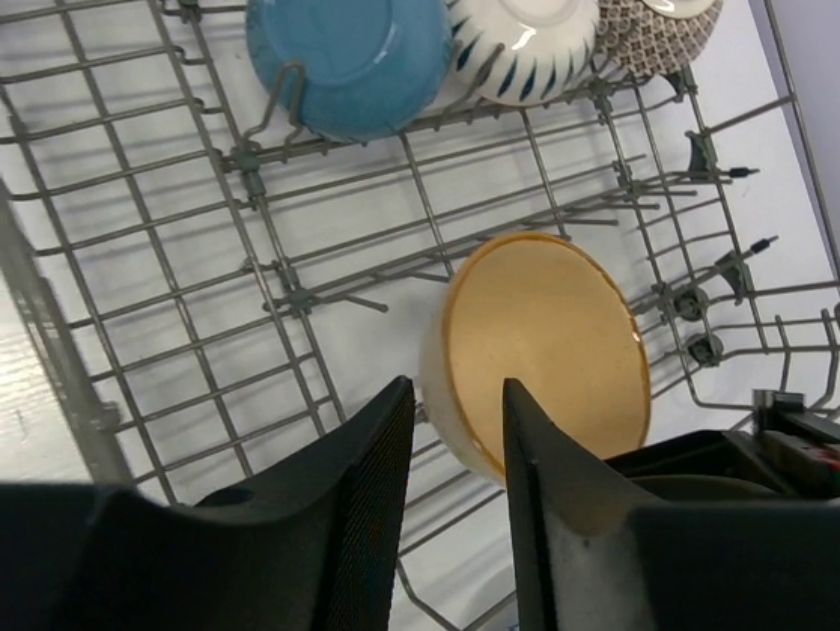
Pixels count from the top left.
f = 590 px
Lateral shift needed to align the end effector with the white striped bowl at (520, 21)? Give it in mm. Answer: It comes to 26 mm to the right.
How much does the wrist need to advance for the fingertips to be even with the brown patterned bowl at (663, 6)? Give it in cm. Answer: 35 cm forward.
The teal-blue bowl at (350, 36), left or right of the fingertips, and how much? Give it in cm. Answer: 6 cm to the left, roughly.
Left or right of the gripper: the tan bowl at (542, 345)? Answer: From what I can see, right.
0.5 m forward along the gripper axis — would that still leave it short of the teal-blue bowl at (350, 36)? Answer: no
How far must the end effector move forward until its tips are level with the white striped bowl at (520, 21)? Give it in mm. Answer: About 281 mm along the axis.
